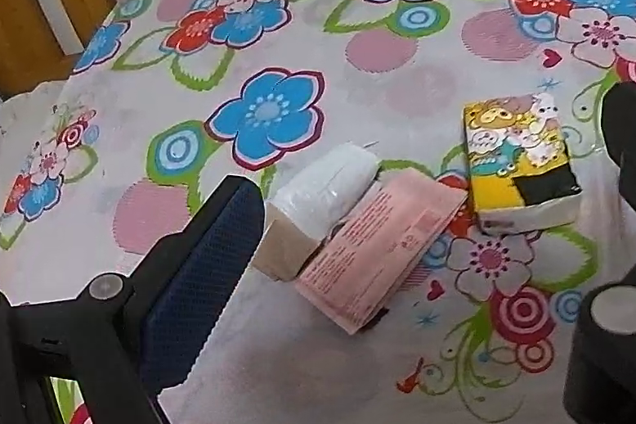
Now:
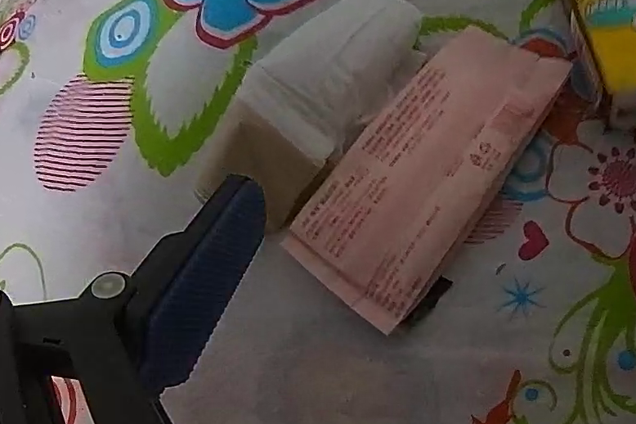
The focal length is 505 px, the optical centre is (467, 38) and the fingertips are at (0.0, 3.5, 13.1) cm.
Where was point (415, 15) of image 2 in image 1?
[375, 161]
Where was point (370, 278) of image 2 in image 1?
[343, 304]
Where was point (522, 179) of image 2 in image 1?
[432, 257]
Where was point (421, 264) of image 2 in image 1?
[371, 298]
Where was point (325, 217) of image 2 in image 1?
[320, 272]
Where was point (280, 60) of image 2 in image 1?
[296, 186]
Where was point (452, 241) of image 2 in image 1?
[389, 287]
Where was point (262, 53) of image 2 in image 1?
[280, 178]
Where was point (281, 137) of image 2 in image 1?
[297, 228]
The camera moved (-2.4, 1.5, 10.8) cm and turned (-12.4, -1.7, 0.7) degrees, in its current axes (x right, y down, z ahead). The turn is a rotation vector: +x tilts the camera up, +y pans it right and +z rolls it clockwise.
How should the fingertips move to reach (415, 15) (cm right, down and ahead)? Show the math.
Same point in image 1: (375, 161)
Lens distortion: too large to triangulate
Depth by eye ≈ 16.1 cm
Right of the camera = (x − centre x) × depth / focal length = (415 − 467) × 16.1 / 505 = -1.7 cm
Down from the camera = (y − centre y) × depth / focal length = (15 − 38) × 16.1 / 505 = -0.7 cm
Offset = (right, down, depth) − fingertips = (-1.7, -0.7, 16.1) − (0.0, 3.5, 13.1) = (-1.7, -4.2, 3.0) cm
Between the fingers? no
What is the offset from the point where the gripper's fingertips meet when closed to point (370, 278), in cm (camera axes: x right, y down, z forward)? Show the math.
Same point in image 1: (343, 304)
Lens distortion: too large to triangulate
Depth by eye ≈ 11.2 cm
Right of the camera ≈ -2.4 cm
Down from the camera ≈ 5.9 cm
Offset = (right, down, depth) − fingertips = (-2.4, 5.9, 11.2) − (0.0, 3.5, 13.1) = (-2.4, 2.4, -1.9) cm
Between the fingers? no
